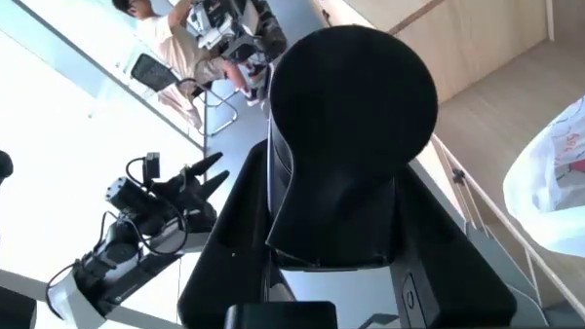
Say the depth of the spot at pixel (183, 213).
58.9 cm
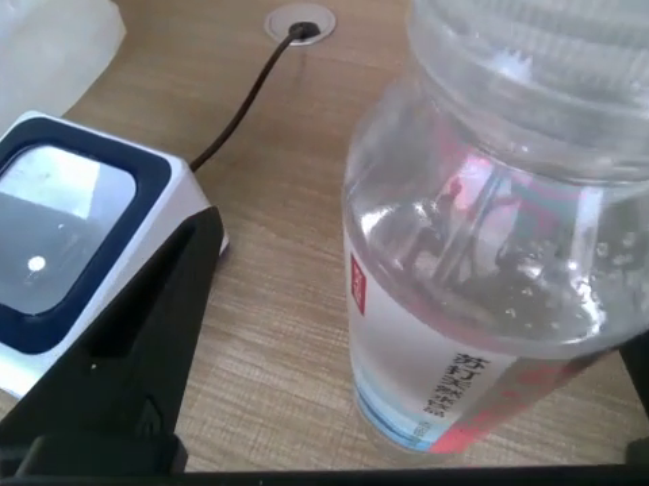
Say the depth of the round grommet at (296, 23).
34.8 cm
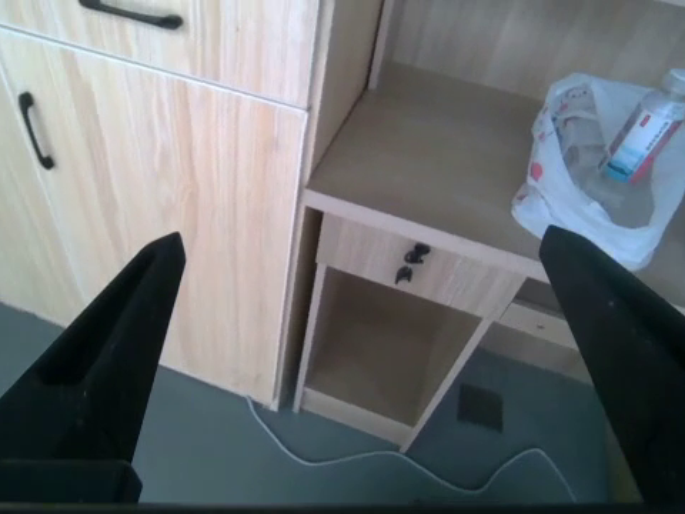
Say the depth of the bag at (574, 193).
55.4 cm
